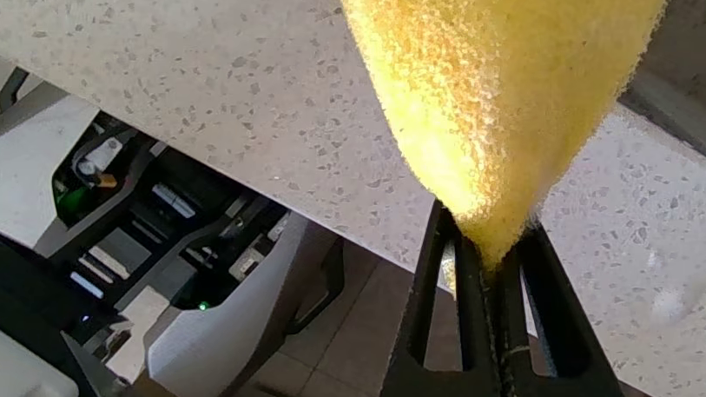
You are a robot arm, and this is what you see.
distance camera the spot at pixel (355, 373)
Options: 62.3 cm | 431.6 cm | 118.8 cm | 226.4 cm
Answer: 118.8 cm
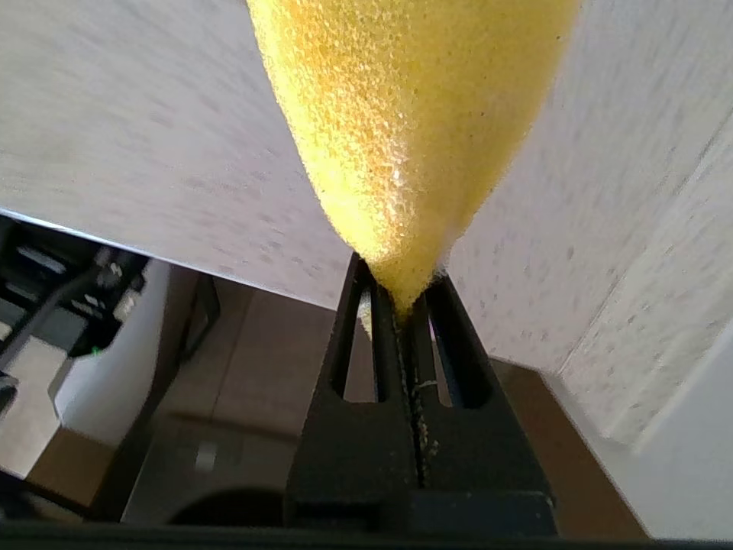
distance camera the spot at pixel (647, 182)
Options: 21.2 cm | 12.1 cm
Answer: 21.2 cm
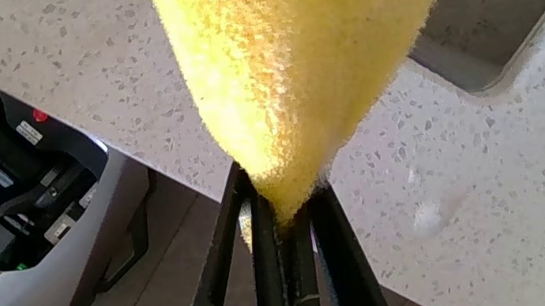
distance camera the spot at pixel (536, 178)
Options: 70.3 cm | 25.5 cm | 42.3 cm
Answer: 25.5 cm
